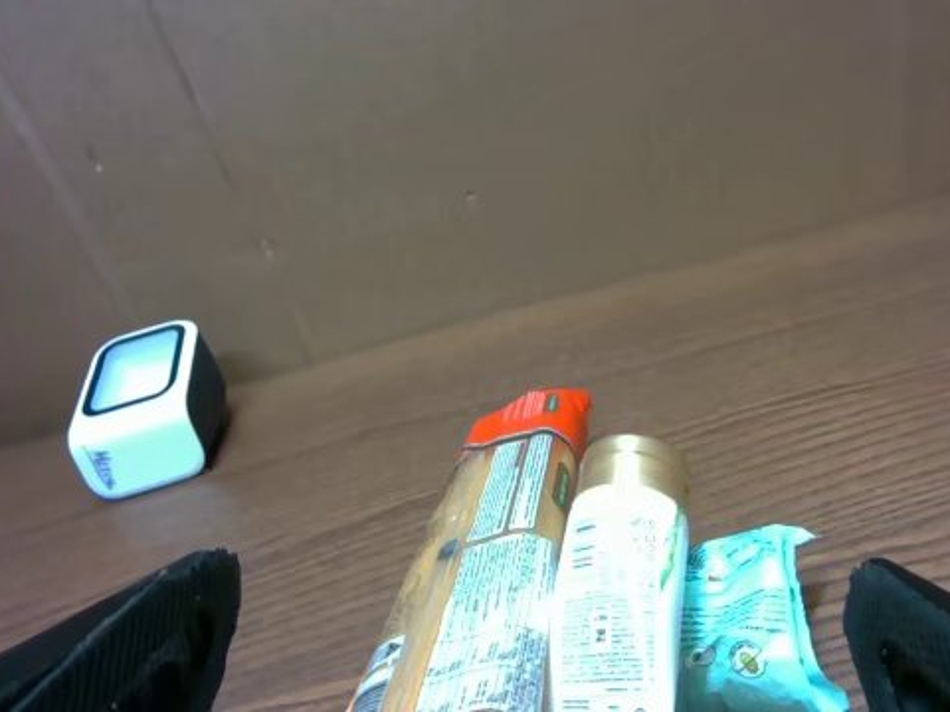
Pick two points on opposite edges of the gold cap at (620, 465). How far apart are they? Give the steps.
Physical size ≈ 4.3 cm
Endpoints: (585, 460), (687, 476)
Size in the image = √((687 − 585)² + (476 − 460)²) = 103 px
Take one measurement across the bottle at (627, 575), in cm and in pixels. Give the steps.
Physical size ≈ 4.6 cm
Endpoints: (559, 570), (683, 580)
Size in the image = √((683 − 559)² + (580 − 570)²) = 124 px
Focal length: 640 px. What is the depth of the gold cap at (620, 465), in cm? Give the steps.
Depth = focal length × physical size ÷ size in the image = 640 × 4.3 ÷ 103 = 26.7 cm
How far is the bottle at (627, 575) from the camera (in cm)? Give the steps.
Depth = focal length × physical size ÷ size in the image = 640 × 4.6 ÷ 124 = 23.7 cm
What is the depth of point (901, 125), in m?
0.595
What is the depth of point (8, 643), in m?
0.378
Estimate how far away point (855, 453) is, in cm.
35.0
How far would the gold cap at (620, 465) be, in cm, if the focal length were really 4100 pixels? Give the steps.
Depth = focal length × physical size ÷ size in the image = 4100 × 4.3 ÷ 103 = 171.2 cm
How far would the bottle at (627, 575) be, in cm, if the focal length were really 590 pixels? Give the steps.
Depth = focal length × physical size ÷ size in the image = 590 × 4.6 ÷ 124 = 21.9 cm
